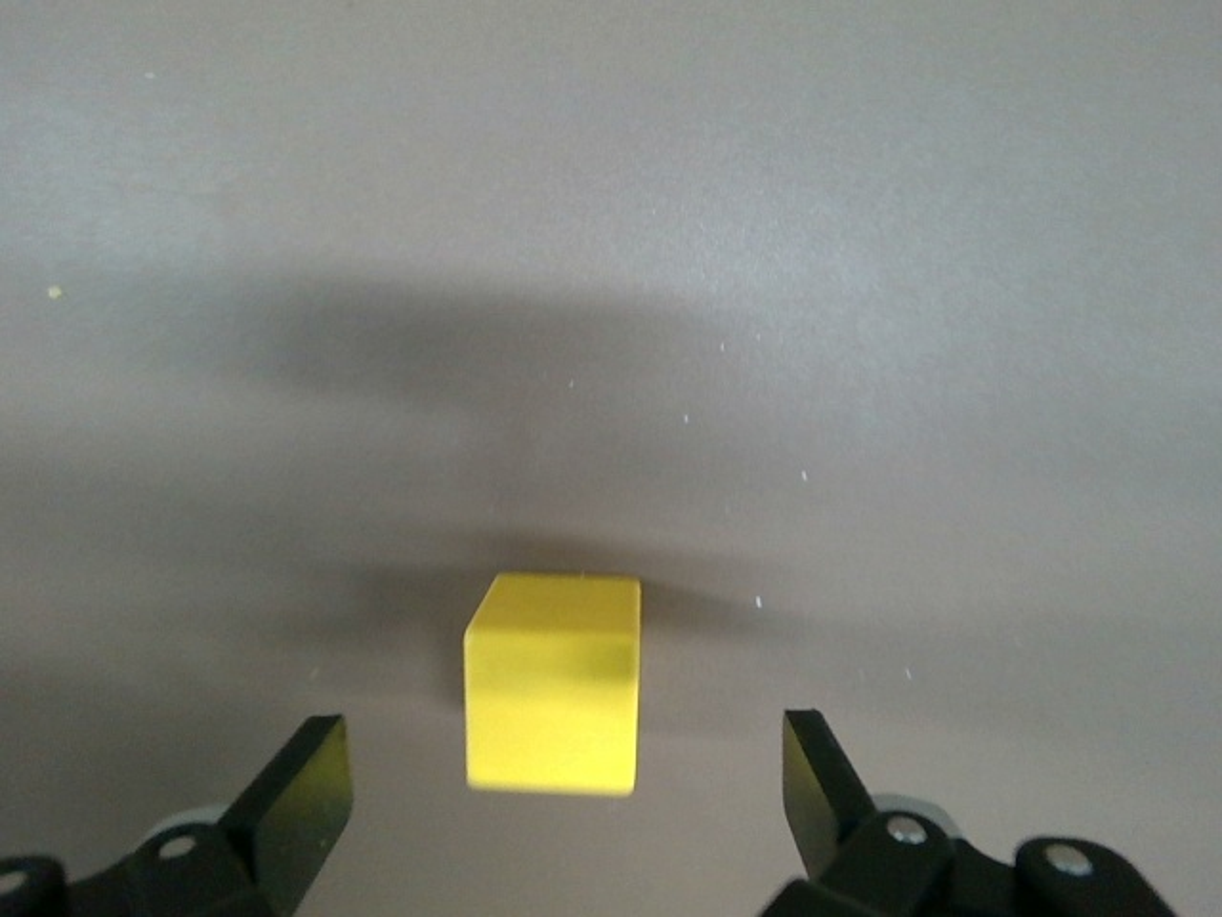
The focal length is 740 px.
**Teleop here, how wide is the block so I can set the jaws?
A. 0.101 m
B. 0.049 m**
B

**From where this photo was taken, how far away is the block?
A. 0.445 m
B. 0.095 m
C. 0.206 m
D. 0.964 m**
C

